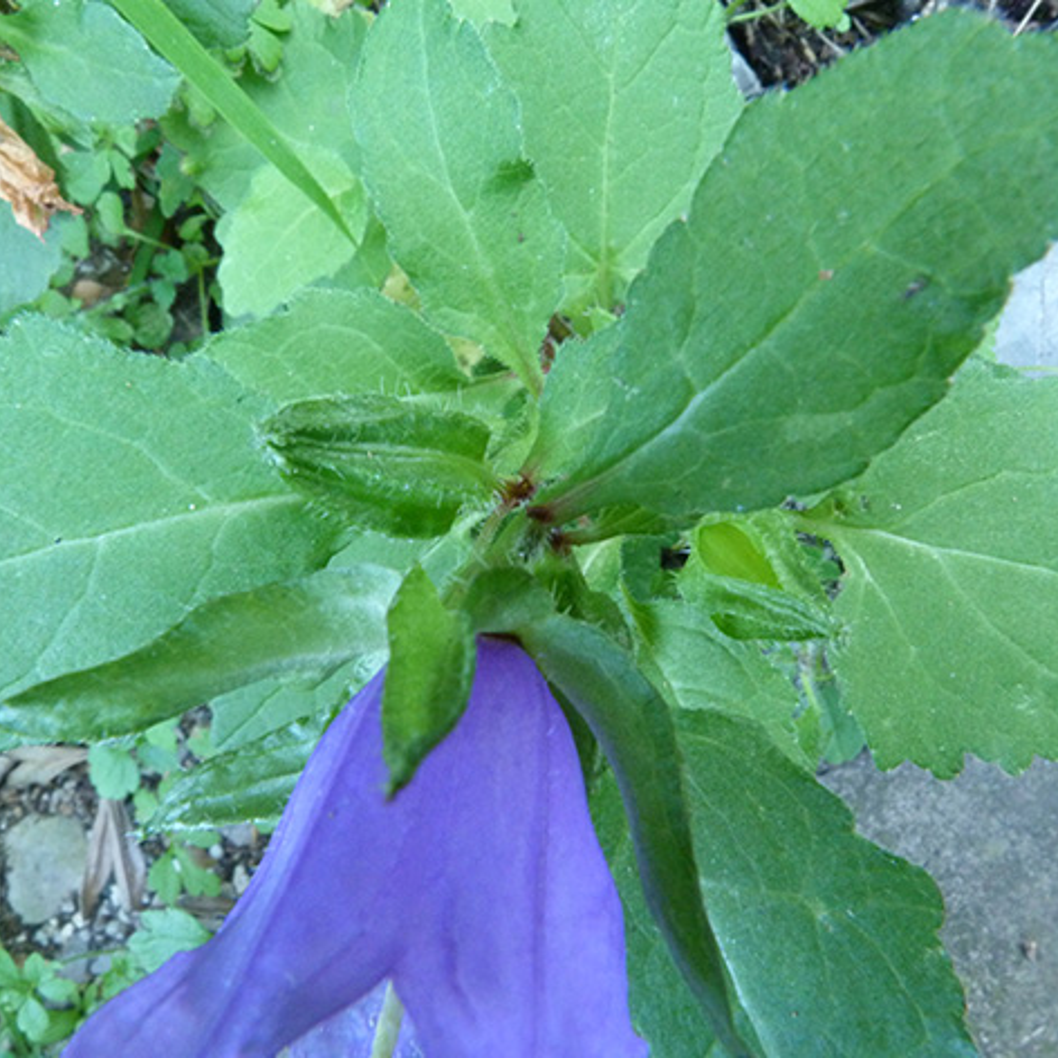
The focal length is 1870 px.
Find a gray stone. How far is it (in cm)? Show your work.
Pixel: (43, 866)
Opposite edges: (25, 924), (57, 817)
Span in the image = sqrt((57 - 25)^2 + (924 - 817)^2) = 112 px
Actual span: about 2.6 cm
Distance = focal length * actual span / span in the image = 1870 * 2.6 / 112 = 43.4 cm
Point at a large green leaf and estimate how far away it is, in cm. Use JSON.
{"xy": [214, 657], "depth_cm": 23.0}
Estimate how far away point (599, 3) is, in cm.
30.3
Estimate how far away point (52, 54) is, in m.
0.342
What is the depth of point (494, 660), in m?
0.233
